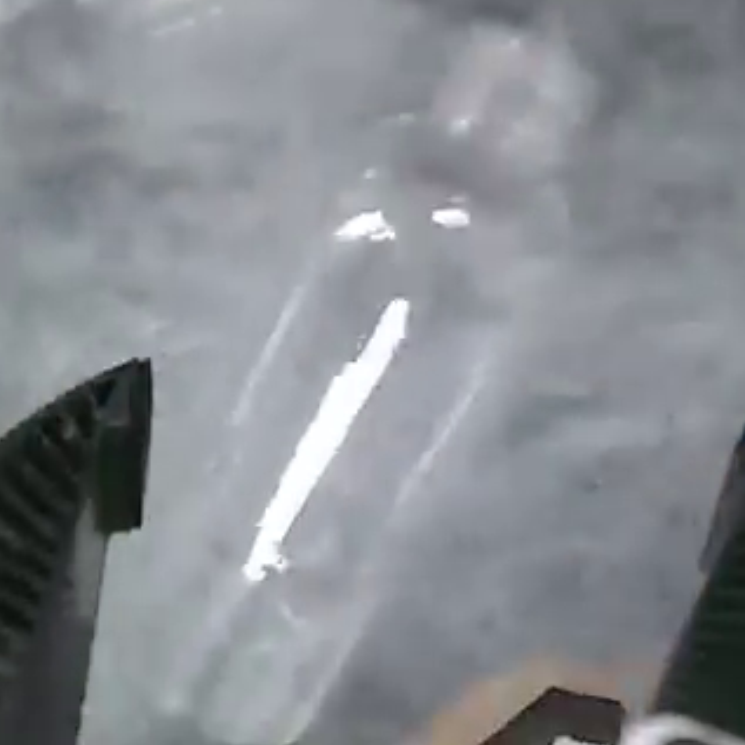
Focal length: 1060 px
Before the grasp: does the bare bottle fit within a 0.08 m grip aperture? Answer yes or no.
yes

How long is the bare bottle, measured along its longest visible side (m)? Just the number.
0.141

